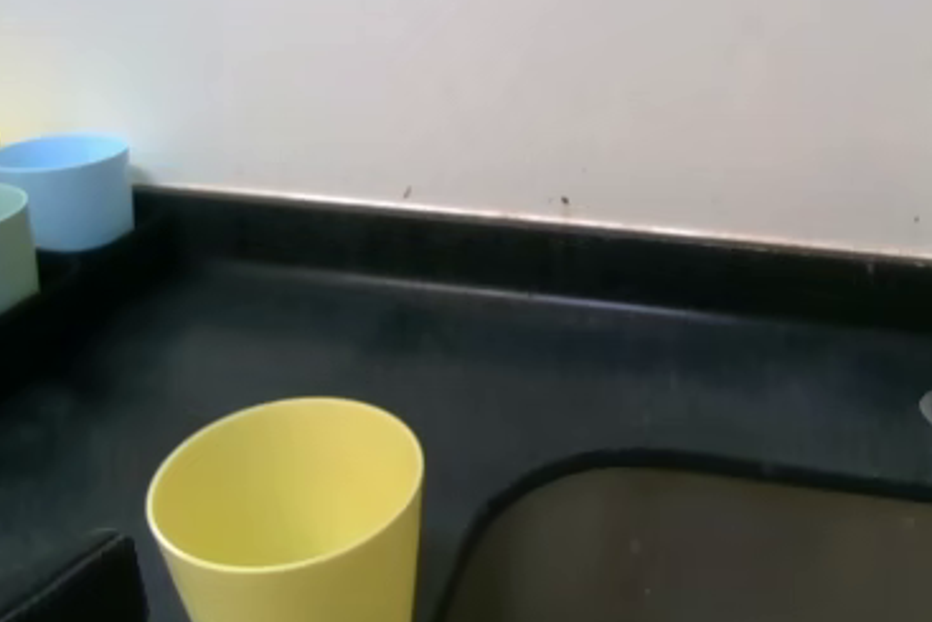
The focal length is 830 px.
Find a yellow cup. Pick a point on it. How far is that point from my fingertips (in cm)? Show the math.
Where the fingertips would meet: at (547, 558), depth: about 9.9 cm
Yellow cup: at (285, 493), depth: about 27.5 cm
Forward = object depth - fingertip depth = 27.5 - 9.9 = 17.6 cm
Right of the fingertips: about -8.6 cm
Down from the fingertips: about 3.3 cm
Distance = sqrt(forward^2 + right^2 + down^2) = sqrt(17.6^2 + (-8.6)^2 + 3.3^2) = 19.9 cm
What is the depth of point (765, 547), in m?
0.381
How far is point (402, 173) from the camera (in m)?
0.526
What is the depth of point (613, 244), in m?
0.507
